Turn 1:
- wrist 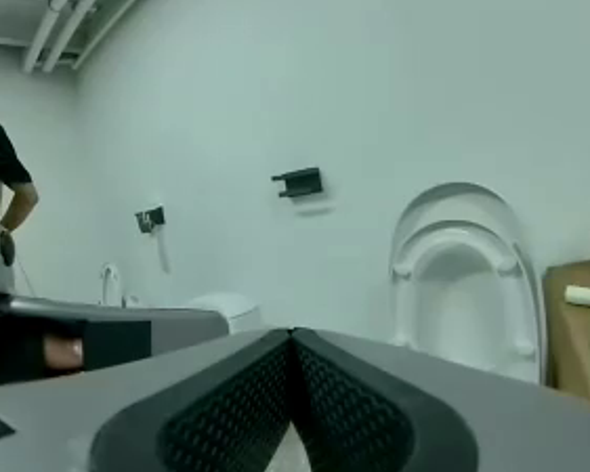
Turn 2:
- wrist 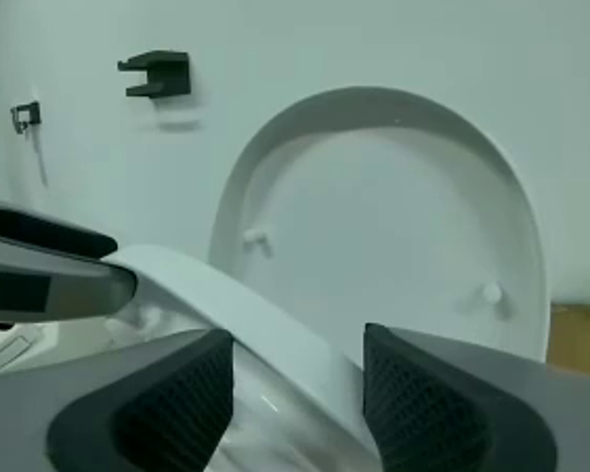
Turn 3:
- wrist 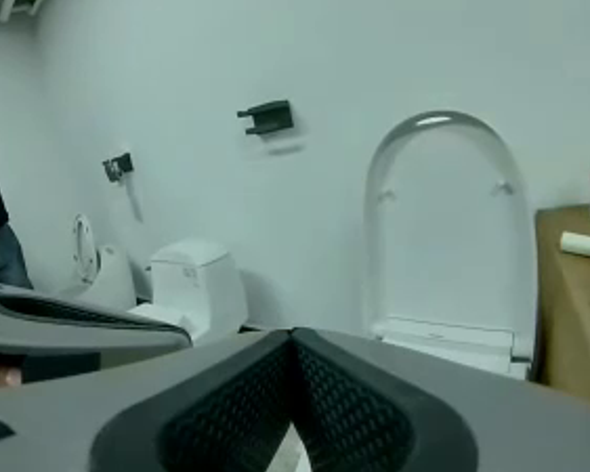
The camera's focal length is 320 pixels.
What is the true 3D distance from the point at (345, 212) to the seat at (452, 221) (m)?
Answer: 0.46 m.
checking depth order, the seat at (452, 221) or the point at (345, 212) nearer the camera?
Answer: The seat at (452, 221).
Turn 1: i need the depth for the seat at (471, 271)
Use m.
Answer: 0.71 m.
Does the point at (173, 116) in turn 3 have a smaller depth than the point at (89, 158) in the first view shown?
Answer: Yes.
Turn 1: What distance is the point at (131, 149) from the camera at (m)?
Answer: 1.91 m.
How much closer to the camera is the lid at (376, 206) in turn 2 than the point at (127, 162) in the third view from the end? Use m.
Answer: 1.67 m.
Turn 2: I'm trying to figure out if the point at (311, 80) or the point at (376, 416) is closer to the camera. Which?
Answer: The point at (376, 416).
